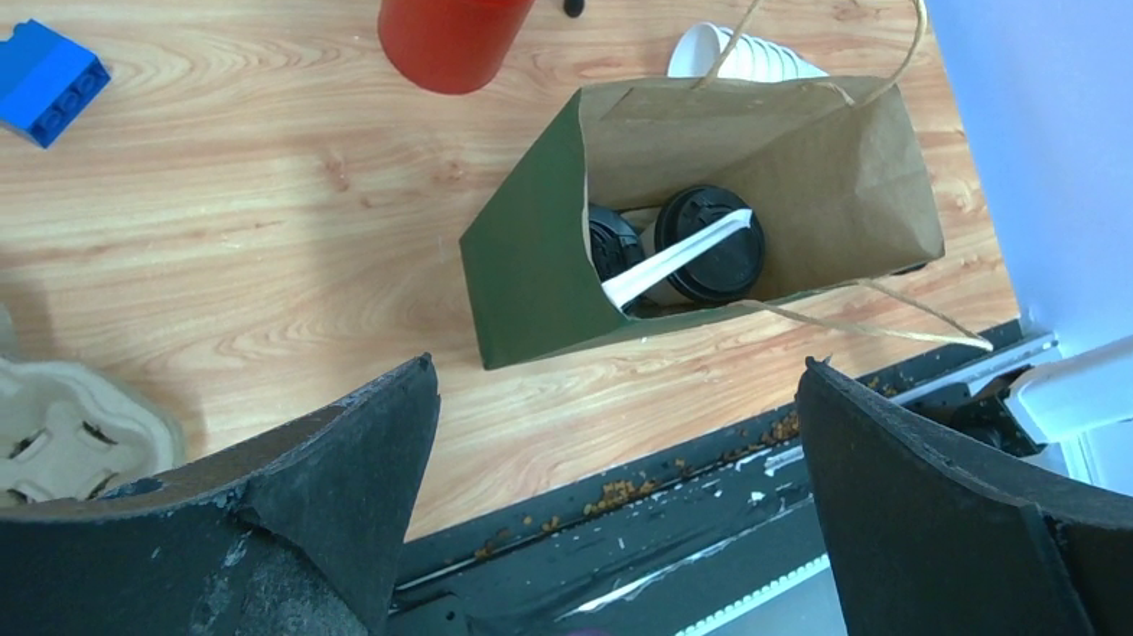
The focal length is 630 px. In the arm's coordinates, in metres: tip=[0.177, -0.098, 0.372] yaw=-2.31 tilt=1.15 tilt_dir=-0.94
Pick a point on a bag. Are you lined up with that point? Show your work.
Bag: pixel (539, 268)
Where the gripper would land if it went straight down: (418, 410)
Error right in the image ≈ 0.037 m
Error up in the image ≈ 0.075 m
Image right, in the arm's axes = (cos(yaw), sin(yaw)) = (cos(-2.31), sin(-2.31)) = (-0.674, -0.739)
Image up, in the arm's axes = (-sin(yaw), cos(yaw)) = (0.739, -0.674)
Move = error right · image right + error up · image up = 0.037 · (-0.674, -0.739) + 0.075 · (0.739, -0.674) = (0.030, -0.078) m
New position = tip + move = (0.177, -0.098) + (0.030, -0.078) = (0.207, -0.176) m
Distance to move = √(0.030² + (-0.078)²) = 0.084 m
Lined up (within 0.02 m)? 0.084 ≥ 0.02, so no
